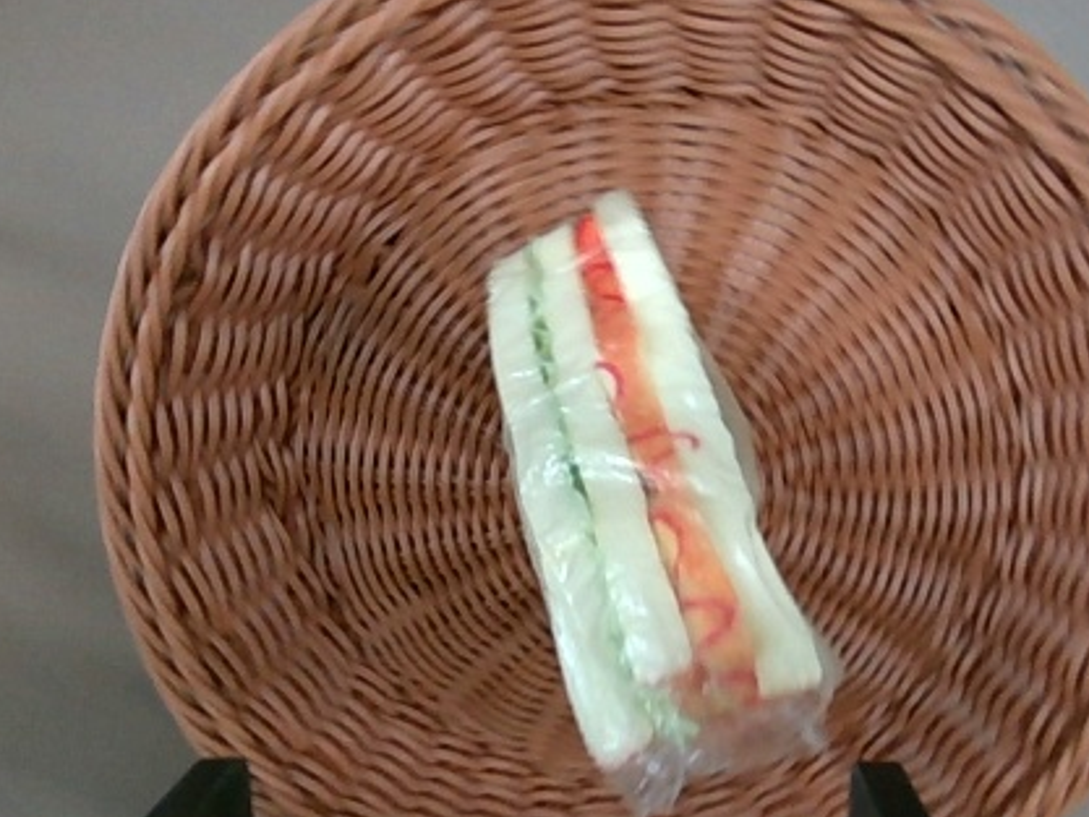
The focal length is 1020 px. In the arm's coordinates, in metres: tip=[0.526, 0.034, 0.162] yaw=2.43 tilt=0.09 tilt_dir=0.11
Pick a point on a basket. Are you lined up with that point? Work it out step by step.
Basket: pixel (967, 335)
Spot straight below the gripper: (584, 670)
Error right in the picture ≈ 0.100 m
Error up in the picture ≈ 0.052 m
Picture right, in the arm's axes = (cos(yaw), sin(yaw)) = (cos(2.43), sin(2.43)) = (-0.757, 0.653)
Picture up, in the arm's axes = (-sin(yaw), cos(yaw)) = (-0.653, -0.757)
Move = error right × picture right + error up × picture up = 0.100 × (-0.757, 0.653) + 0.052 × (-0.653, -0.757) = (-0.110, 0.026) m
New position = tip + move = (0.526, 0.034) + (-0.110, 0.026) = (0.416, 0.060) m
Distance to move = √((-0.110)² + 0.026²) = 0.113 m
Lined up (within 0.02 m)? 0.113 ≥ 0.02, so no
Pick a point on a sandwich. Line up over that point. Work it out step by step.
Sandwich: pixel (641, 507)
Spot straight below the gripper: (584, 670)
Error right in the picture ≈ 0.010 m
Error up in the picture ≈ 0.027 m
Picture right, in the arm's axes = (cos(yaw), sin(yaw)) = (cos(2.43), sin(2.43)) = (-0.757, 0.653)
Picture up, in the arm's axes = (-sin(yaw), cos(yaw)) = (-0.653, -0.757)
Move = error right × picture right + error up × picture up = 0.010 × (-0.757, 0.653) + 0.027 × (-0.653, -0.757) = (-0.025, -0.014) m
New position = tip + move = (0.526, 0.034) + (-0.025, -0.014) = (0.501, 0.020) m
Distance to move = √((-0.025)² + (-0.014)²) = 0.029 m
Lined up before moving (within 0.02 m)? 0.029 ≥ 0.02, so no
